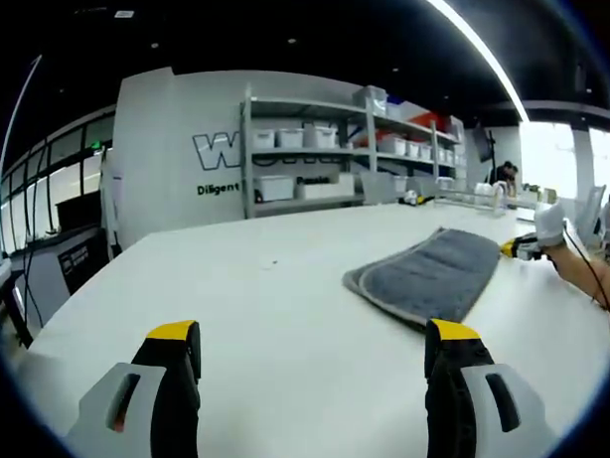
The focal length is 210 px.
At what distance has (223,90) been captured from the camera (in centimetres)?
217.5

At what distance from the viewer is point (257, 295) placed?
287 millimetres

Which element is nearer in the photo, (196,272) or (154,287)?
(154,287)

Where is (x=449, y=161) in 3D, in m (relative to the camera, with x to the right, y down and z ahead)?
(2.818, -1.339, 3.273)

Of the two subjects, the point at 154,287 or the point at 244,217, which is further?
the point at 244,217

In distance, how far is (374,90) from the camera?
2352 mm

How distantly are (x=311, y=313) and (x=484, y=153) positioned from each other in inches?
97.48

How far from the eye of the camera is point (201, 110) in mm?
2114

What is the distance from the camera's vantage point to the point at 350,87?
9.529 feet

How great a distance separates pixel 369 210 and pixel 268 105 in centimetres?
176.7

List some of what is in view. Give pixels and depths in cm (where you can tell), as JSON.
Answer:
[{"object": "white table", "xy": [267, 322], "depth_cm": 22.5}, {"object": "grey towel", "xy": [431, 272], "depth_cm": 25.5}, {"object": "grey wall", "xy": [178, 153], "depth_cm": 209.2}, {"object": "person", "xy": [504, 176]}]

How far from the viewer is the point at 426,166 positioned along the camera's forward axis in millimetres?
3578

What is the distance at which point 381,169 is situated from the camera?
334.2 centimetres

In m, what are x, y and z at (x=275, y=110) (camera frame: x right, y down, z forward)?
(-0.363, -1.430, 2.257)

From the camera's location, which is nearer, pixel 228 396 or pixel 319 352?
pixel 228 396

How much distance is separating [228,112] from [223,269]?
2578mm

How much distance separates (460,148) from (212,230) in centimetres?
548.6

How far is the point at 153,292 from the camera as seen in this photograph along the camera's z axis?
0.282 metres
